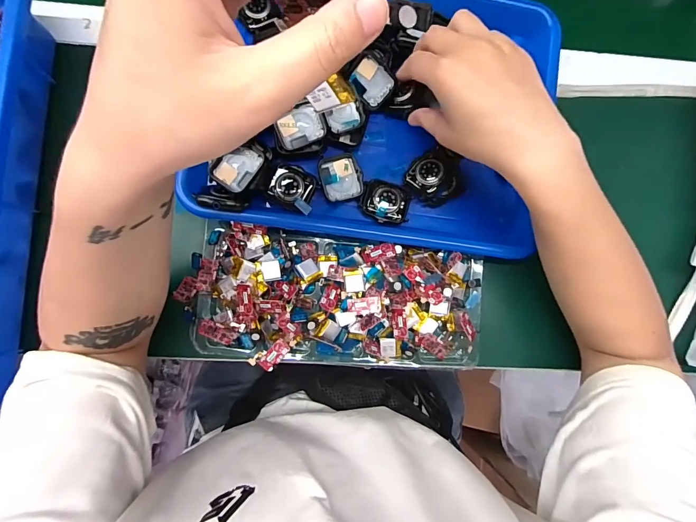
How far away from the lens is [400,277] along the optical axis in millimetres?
323

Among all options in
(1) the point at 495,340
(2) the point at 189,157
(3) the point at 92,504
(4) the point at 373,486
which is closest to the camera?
(2) the point at 189,157

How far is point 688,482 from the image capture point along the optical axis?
0.217 m

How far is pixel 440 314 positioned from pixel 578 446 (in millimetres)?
138

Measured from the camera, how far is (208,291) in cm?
32.7

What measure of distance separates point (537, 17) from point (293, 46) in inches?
13.80

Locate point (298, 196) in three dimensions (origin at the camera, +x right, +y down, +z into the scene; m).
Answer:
(-0.044, -0.057, 0.317)

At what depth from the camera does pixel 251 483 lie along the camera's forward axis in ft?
0.799

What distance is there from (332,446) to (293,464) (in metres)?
0.061

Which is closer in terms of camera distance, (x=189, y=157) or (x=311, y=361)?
(x=189, y=157)

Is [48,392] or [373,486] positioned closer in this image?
[48,392]

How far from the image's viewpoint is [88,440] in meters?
0.216

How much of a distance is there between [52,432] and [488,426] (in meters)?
0.737

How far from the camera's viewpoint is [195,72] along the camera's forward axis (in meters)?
0.109

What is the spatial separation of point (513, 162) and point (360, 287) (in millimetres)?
158

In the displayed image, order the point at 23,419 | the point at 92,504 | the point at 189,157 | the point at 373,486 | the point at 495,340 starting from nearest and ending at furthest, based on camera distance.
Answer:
the point at 189,157 < the point at 92,504 < the point at 23,419 < the point at 373,486 < the point at 495,340

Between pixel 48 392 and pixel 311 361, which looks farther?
pixel 311 361

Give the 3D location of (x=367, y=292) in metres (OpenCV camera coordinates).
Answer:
(0.018, 0.029, 0.324)

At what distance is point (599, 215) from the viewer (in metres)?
0.260

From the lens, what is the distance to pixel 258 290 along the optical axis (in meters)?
0.317

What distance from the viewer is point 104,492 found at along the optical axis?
0.669ft

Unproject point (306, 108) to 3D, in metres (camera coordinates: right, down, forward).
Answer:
(-0.036, -0.134, 0.316)

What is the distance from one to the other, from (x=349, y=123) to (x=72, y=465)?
0.313m
